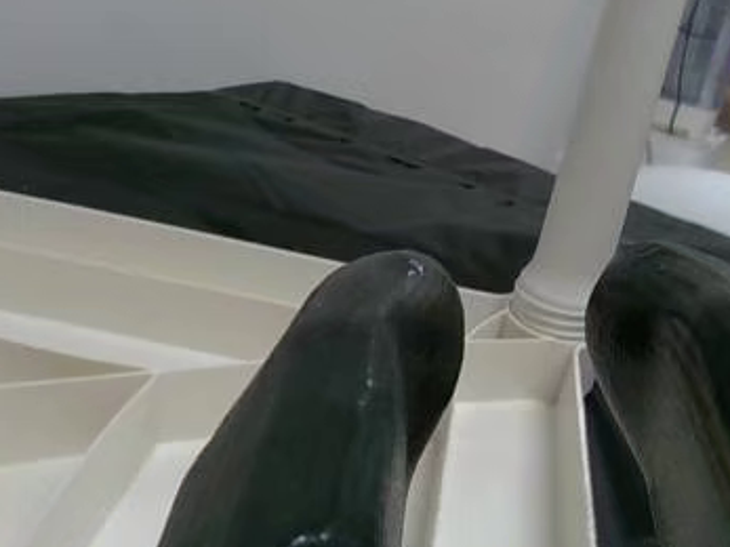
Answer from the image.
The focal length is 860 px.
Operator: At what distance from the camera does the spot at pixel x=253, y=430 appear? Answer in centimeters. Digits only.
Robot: 6.8
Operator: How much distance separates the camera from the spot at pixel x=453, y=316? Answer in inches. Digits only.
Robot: 3.8
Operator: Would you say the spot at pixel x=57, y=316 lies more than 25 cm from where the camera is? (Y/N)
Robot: Y
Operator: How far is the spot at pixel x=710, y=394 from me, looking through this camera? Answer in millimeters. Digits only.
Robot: 68
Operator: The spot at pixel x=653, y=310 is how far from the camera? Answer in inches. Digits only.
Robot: 3.2
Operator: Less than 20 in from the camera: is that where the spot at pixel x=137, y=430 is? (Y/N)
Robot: Y
